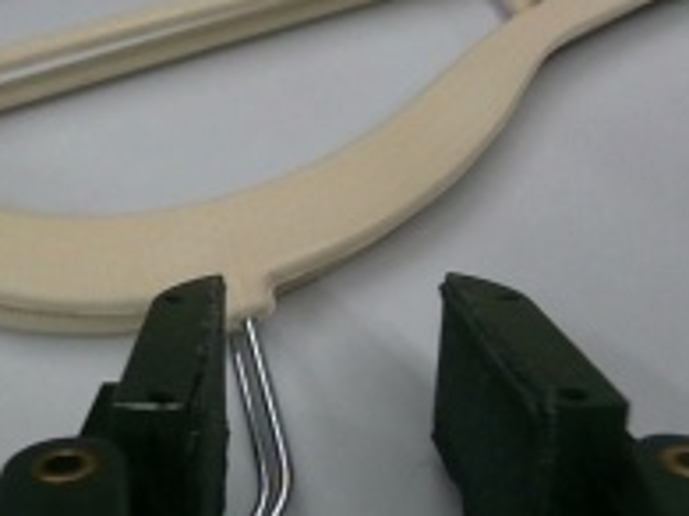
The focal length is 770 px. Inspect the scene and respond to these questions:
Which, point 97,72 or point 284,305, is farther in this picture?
point 97,72

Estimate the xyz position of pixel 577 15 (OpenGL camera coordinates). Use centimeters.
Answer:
(4.5, 4.7, -15.6)

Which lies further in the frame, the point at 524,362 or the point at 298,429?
the point at 298,429

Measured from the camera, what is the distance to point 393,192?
5.30 inches

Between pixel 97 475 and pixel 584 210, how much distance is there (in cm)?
9.8

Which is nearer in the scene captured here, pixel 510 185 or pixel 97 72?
pixel 510 185

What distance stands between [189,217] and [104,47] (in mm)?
55

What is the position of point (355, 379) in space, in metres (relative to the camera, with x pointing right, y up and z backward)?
(0.001, -0.019, -0.118)

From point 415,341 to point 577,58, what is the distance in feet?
0.23

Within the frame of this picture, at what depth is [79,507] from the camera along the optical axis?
5.9cm

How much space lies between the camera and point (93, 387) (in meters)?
0.12

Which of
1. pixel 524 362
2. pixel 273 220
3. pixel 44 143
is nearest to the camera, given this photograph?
pixel 524 362

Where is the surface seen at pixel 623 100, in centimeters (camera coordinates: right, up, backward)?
(5.1, 2.9, -14.8)

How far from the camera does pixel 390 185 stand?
0.14 meters

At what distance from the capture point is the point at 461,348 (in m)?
0.09

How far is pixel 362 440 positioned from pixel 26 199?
0.08 meters

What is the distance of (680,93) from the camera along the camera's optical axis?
0.485ft

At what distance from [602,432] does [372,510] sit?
4.5 cm

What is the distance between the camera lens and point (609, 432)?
0.232ft

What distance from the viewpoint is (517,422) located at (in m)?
0.07

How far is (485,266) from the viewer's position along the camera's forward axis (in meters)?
0.13

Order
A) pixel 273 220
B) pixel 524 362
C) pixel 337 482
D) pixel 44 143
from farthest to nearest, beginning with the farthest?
1. pixel 44 143
2. pixel 273 220
3. pixel 337 482
4. pixel 524 362

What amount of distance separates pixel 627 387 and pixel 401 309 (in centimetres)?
3.5
